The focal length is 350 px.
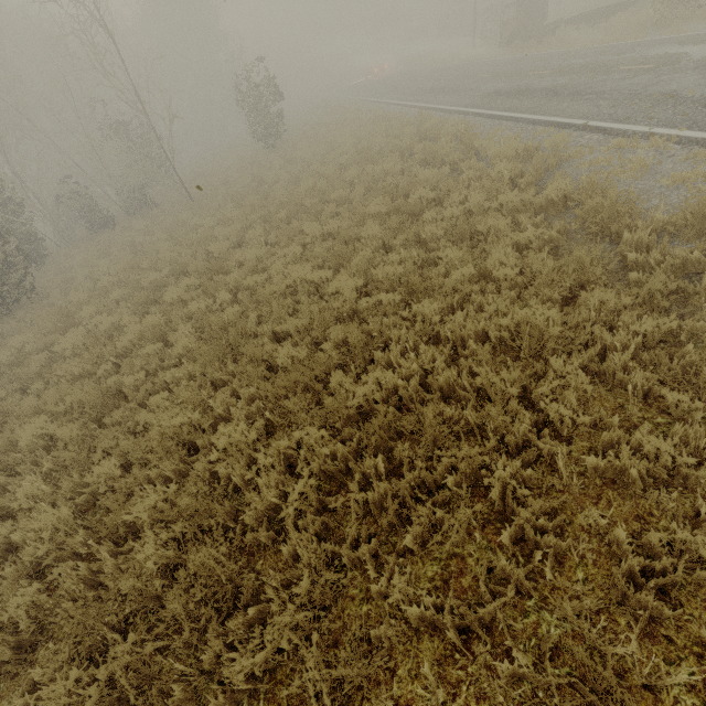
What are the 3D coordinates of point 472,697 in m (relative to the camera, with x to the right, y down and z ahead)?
(0.88, 2.52, 2.58)

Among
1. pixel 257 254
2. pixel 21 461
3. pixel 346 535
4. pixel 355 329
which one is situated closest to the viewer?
pixel 346 535

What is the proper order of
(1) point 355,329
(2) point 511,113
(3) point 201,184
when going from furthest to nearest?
(3) point 201,184
(2) point 511,113
(1) point 355,329

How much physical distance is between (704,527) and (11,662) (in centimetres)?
674

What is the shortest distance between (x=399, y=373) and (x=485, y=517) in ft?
6.60

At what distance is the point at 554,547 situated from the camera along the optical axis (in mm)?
3002

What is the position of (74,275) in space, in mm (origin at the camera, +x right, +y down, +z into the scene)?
(-11669, -3258, 14789)

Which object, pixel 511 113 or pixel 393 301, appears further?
pixel 511 113

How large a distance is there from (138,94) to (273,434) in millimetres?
19599

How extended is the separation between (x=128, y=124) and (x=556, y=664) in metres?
30.2

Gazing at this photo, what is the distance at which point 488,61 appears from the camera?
76.7 ft

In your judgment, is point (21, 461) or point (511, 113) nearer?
point (21, 461)

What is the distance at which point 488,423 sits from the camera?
3.91 metres

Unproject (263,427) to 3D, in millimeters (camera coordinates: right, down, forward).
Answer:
(-1259, 1042, 4941)

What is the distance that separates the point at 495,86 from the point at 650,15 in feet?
26.9

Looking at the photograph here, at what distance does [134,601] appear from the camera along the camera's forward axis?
11.7ft

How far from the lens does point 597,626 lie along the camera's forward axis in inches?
103

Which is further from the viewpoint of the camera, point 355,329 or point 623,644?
point 355,329

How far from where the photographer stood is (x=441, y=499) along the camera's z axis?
351 cm

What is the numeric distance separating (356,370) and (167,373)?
3866mm

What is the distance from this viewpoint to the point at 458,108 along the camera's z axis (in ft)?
51.7

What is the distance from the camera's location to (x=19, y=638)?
3.73 m
